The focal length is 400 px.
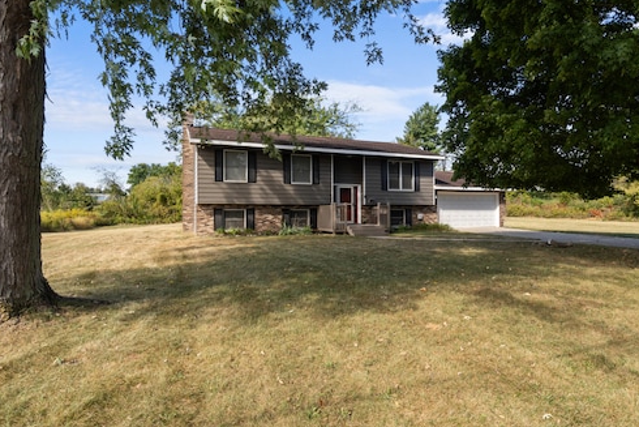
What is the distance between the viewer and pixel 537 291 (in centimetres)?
598

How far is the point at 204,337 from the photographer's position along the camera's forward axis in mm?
4210

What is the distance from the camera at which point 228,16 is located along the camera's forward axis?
3741 millimetres

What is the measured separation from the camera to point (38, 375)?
333 cm

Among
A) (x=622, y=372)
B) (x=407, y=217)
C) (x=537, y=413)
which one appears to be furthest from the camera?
(x=407, y=217)

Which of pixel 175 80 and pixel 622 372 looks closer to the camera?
pixel 622 372

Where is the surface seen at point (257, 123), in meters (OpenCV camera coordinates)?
(-1.09, -1.59, 7.20)

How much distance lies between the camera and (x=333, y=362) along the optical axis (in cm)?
357

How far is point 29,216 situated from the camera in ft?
15.4

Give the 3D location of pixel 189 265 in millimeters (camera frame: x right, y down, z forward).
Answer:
(-2752, 1111, 8717)

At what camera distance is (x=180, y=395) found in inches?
120

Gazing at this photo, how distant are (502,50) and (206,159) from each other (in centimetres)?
1101

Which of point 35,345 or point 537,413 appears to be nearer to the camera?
point 537,413

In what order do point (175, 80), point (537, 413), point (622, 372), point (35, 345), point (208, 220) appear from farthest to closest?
point (208, 220) > point (175, 80) > point (35, 345) > point (622, 372) > point (537, 413)

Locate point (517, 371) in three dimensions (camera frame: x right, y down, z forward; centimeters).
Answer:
(165, 132, 333)

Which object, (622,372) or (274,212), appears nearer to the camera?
(622,372)

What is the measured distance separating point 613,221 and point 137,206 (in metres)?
31.7

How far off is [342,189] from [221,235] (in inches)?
233

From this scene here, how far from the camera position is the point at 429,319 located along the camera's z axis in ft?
15.5

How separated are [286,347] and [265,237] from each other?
38.2 ft

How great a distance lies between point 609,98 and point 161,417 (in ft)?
29.3

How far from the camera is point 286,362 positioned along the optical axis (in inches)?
141

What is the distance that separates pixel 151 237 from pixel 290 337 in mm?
12716
